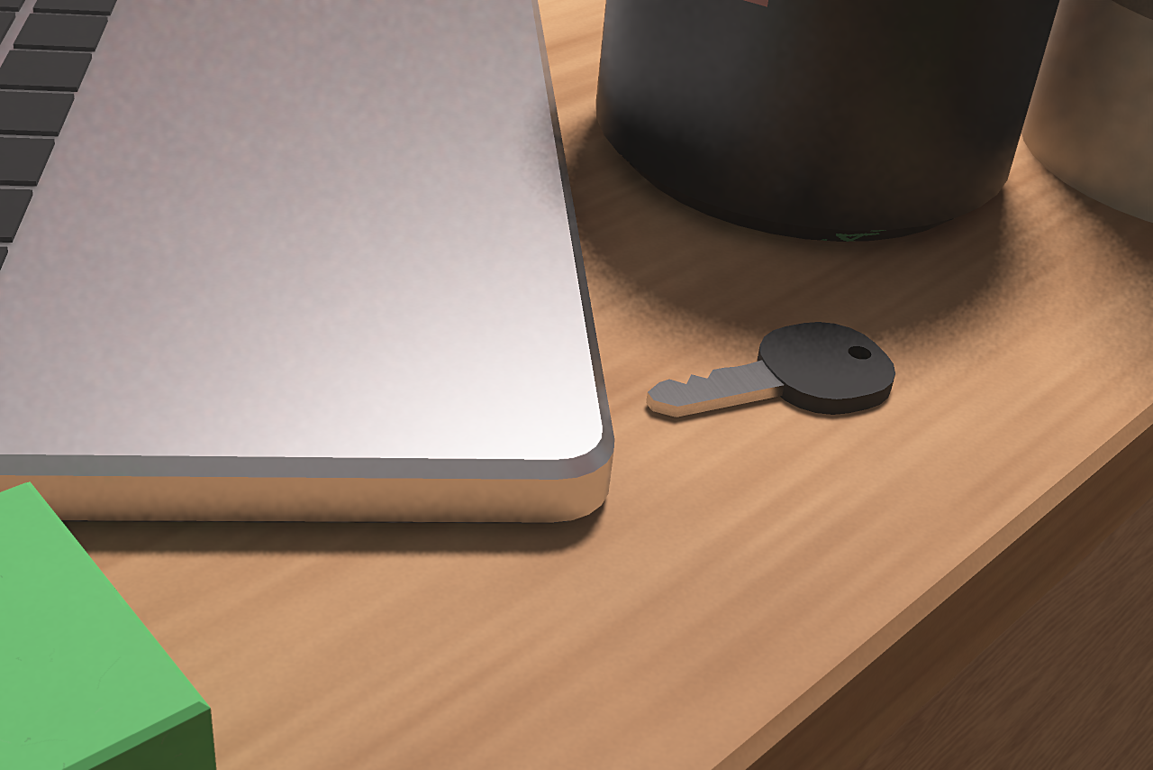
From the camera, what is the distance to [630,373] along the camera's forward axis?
0.243 meters

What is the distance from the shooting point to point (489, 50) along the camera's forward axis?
1.037ft

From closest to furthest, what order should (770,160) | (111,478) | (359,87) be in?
(111,478) → (770,160) → (359,87)

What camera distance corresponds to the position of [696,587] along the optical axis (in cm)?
20.3

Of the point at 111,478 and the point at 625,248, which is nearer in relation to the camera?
the point at 111,478

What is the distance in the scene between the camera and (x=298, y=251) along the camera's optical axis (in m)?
0.243

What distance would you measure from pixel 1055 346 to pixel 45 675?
18.5 centimetres

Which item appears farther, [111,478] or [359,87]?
[359,87]

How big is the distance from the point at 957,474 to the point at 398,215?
105mm

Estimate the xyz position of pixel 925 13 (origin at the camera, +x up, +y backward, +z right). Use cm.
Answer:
(6.4, -25.2, 6.1)

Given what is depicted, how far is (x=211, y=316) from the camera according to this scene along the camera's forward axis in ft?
0.739

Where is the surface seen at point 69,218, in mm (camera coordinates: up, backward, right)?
(28, -245, -85)

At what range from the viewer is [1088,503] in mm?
242

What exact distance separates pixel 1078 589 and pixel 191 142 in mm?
1166

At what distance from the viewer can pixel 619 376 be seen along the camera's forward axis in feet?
0.795

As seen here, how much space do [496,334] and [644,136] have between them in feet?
0.245

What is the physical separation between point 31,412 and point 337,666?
0.058 metres

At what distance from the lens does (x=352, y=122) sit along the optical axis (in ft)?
0.928

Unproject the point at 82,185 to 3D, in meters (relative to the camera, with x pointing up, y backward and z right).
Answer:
(0.035, -0.254, -0.087)

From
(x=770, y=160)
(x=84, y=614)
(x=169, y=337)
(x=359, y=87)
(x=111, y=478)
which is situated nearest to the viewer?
(x=84, y=614)

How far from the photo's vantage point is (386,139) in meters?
0.278

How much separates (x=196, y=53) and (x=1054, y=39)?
18.3 centimetres
